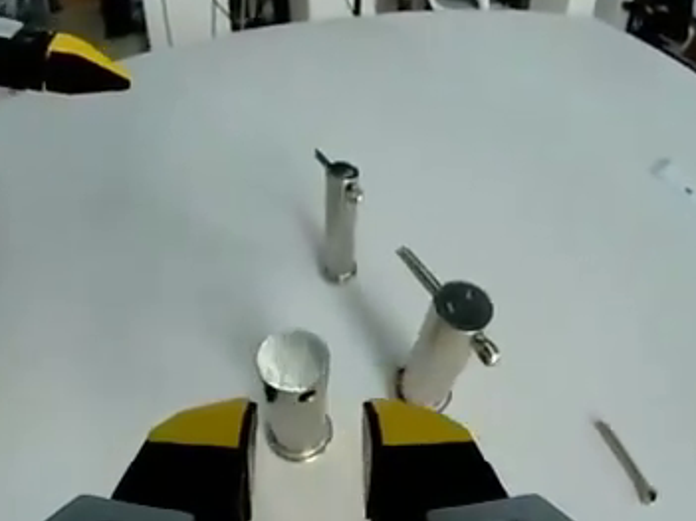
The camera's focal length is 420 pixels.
> For my depth test, please say which of the point at 508,478 and the point at 195,109 is the farther object.
The point at 195,109
> Guess how far the point at 625,234 is from the lens.
Approx. 9.6 inches
> how far between the point at 520,490 and the point at 581,498
Approx. 1.2 inches
> What depth would a depth sensor at the camera report for the point at 581,498?
Approx. 5.3 inches
> What depth would a depth sensor at the camera report for the point at 508,381?
Approx. 6.9 inches
> between the point at 520,490 and the point at 10,327 which is further from camera
The point at 10,327
